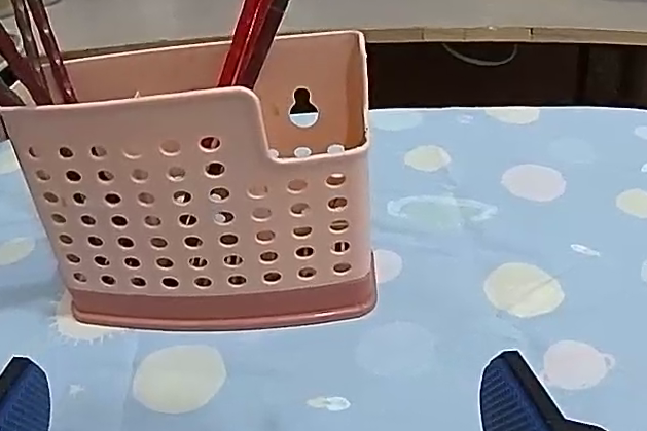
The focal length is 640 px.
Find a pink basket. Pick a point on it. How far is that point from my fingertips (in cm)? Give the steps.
Where the fingertips would meet: pixel (271, 375), depth ≈ 12.9 cm
Pink basket: pixel (212, 207), depth ≈ 31.8 cm
Forward = object depth - fingertip depth = 31.8 - 12.9 = 18.9 cm
Right of the fingertips ≈ -2.8 cm
Down from the fingertips ≈ -3.3 cm
Total distance = √(forward² + right² + down²) = √(18.9² + (-2.8)² + (-3.3)²) = 19.4 cm
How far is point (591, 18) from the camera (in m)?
0.620
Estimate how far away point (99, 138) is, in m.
0.300
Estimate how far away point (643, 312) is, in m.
0.319
